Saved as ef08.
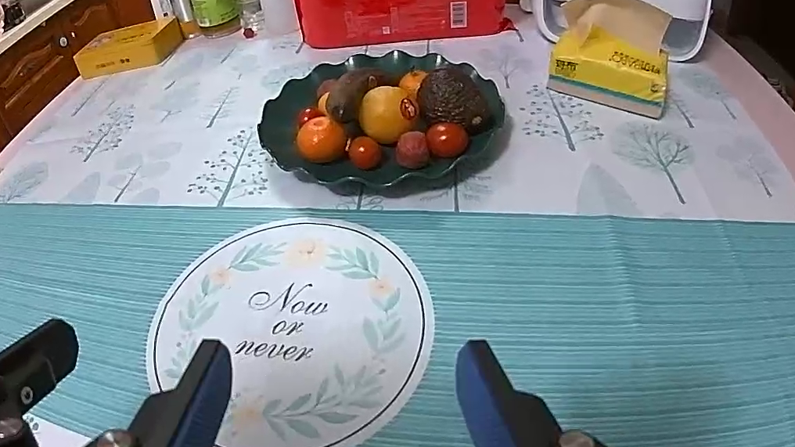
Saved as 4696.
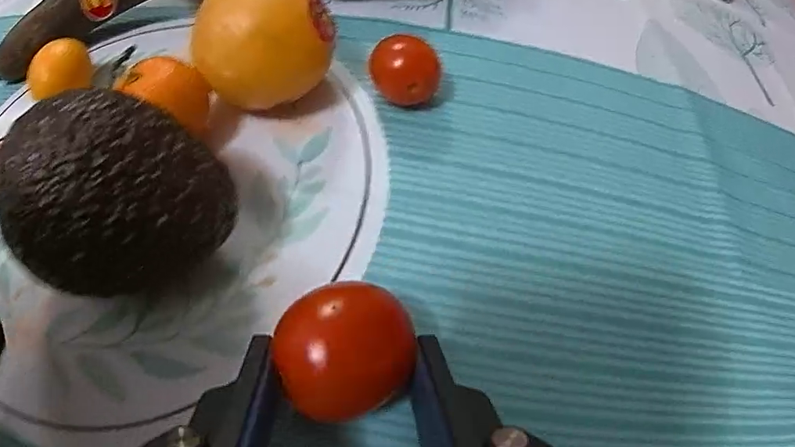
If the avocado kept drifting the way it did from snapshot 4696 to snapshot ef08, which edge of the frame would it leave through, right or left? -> right
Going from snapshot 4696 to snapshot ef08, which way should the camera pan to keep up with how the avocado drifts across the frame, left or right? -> right
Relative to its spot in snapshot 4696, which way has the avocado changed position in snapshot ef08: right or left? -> right
